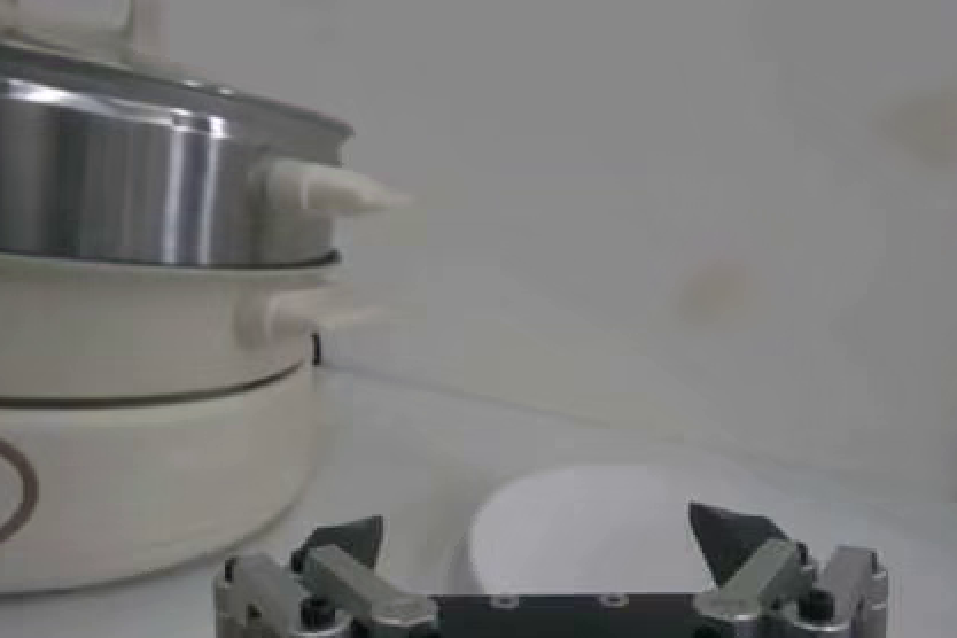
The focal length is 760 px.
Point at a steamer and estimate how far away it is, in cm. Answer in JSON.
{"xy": [19, 168], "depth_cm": 27.3}
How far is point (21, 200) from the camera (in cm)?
27.6
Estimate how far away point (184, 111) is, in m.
0.303
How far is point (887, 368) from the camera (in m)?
0.682
